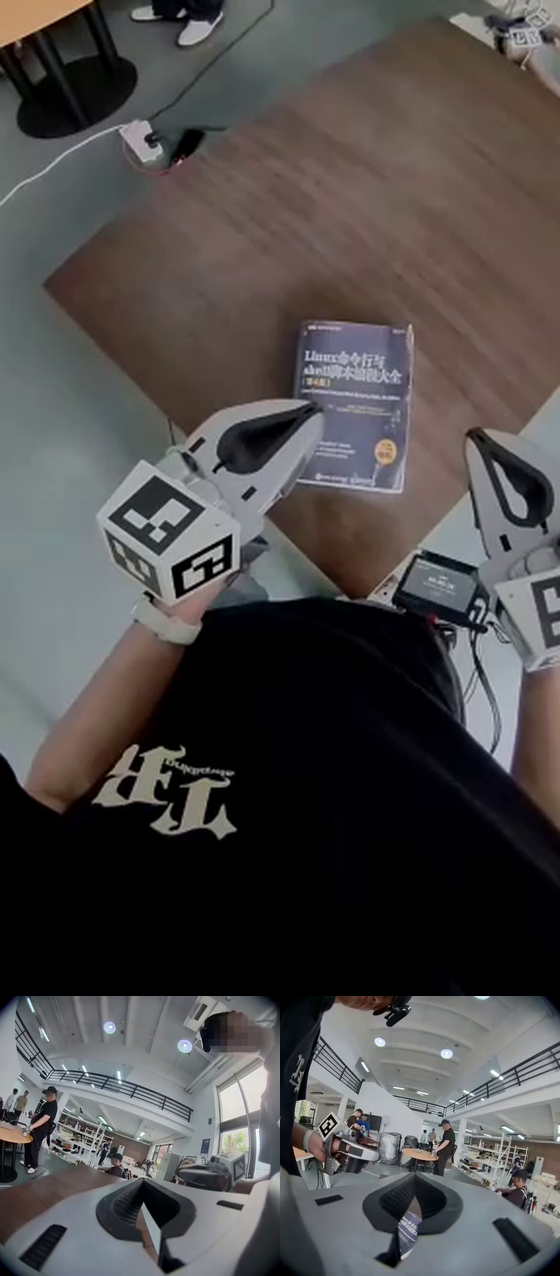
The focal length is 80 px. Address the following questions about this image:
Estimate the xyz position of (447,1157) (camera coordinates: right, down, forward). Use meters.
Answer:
(0.689, 0.549, 2.021)

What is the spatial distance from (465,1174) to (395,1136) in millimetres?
3202

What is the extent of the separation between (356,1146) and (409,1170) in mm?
2432

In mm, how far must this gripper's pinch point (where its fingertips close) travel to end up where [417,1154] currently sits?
1928

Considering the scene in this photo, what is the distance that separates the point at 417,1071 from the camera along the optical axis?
190.13 inches

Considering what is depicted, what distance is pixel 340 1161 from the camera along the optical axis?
0.170 m

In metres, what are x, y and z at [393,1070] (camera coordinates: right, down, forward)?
(-1.893, -4.793, 4.837)

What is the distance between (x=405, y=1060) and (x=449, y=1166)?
649.2 cm

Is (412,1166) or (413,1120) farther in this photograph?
(413,1120)

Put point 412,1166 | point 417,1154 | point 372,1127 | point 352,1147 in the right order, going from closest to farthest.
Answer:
point 352,1147 → point 417,1154 → point 412,1166 → point 372,1127

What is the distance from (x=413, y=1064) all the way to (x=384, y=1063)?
1970 millimetres

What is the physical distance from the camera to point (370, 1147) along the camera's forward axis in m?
3.785

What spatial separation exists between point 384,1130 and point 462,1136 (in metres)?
3.837

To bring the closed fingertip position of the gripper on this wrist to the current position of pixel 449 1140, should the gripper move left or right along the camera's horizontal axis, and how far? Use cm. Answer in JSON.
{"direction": "right", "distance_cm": 74.4}

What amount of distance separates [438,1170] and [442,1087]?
6.530 meters

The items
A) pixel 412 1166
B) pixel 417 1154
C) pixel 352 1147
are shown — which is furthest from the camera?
pixel 412 1166

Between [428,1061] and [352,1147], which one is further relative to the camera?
[428,1061]

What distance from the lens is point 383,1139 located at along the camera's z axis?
8.292ft

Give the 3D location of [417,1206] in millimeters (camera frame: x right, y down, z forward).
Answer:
(-10, 473, 455)

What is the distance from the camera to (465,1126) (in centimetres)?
367.8

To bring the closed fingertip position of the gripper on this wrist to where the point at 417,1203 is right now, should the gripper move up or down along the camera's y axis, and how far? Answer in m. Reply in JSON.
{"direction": "down", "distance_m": 0.422}

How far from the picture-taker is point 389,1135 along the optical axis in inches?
101.33

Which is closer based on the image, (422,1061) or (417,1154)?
(417,1154)

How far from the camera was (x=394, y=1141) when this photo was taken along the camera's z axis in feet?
8.645

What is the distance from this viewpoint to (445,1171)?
3.144m

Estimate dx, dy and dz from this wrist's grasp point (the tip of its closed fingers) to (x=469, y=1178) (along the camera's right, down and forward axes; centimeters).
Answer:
(194.8, 160.6, 267.4)

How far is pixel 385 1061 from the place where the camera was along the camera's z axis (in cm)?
379.7
